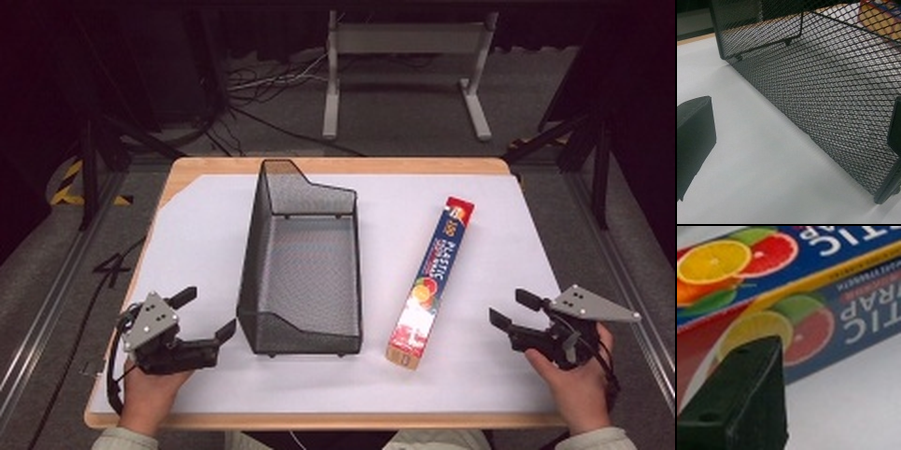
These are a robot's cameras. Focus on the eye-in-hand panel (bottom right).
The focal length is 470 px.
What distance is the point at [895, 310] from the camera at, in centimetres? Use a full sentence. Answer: From where the picture was taken, the point at [895, 310] is about 21.9 cm away.
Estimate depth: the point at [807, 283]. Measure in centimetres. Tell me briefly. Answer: The point at [807, 283] sits 18.8 cm from the camera.
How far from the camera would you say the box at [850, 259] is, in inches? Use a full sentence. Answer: The box at [850, 259] has a depth from the camera of 7.6 in.
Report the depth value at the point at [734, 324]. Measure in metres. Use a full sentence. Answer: The estimated depth of the point at [734, 324] from the camera is 0.185 m.
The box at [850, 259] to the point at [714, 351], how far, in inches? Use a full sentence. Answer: In the real scene, the box at [850, 259] and the point at [714, 351] are separated by 2.6 in, point to point.
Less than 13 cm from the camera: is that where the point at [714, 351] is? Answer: No
